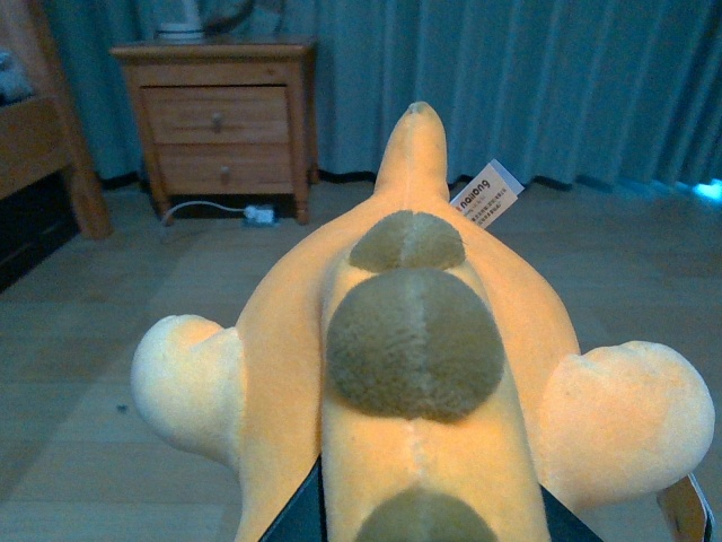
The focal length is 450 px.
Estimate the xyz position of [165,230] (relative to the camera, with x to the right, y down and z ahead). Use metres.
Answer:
(-0.583, -0.133, 1.335)

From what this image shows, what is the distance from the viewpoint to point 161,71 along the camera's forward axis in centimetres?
116.6

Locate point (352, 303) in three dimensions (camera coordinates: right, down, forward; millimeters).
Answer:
(-1, 4, 69)

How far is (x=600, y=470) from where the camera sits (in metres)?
0.116

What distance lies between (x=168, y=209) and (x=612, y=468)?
143.2 centimetres

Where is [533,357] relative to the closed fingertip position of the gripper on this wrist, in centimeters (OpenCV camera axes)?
(4.1, 0.1, 2.7)

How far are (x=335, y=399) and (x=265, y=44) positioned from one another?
1.267 metres

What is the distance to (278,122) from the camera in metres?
1.238

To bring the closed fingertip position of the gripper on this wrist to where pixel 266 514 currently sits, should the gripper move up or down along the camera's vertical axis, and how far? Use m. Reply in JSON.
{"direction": "down", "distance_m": 0.038}

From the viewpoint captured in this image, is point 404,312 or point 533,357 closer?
point 404,312

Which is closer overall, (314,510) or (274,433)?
(314,510)

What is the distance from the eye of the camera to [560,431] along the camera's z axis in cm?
11.9

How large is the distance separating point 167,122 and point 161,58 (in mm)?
163

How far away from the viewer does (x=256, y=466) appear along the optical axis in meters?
0.118

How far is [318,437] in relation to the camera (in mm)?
114

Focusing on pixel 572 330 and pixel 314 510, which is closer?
pixel 314 510

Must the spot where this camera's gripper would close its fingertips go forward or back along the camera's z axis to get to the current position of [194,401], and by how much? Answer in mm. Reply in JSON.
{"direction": "forward", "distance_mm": 30}

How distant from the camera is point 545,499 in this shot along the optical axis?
2.68 inches

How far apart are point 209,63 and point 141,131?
27.7 cm

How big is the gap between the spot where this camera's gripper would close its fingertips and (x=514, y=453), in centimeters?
3.4

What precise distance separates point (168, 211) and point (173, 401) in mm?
1361

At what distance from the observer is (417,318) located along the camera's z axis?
64 mm

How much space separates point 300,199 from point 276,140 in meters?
0.183

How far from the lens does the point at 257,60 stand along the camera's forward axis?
1.155 m

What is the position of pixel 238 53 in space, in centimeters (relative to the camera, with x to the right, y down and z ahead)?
(-31.3, -56.9, 114.3)
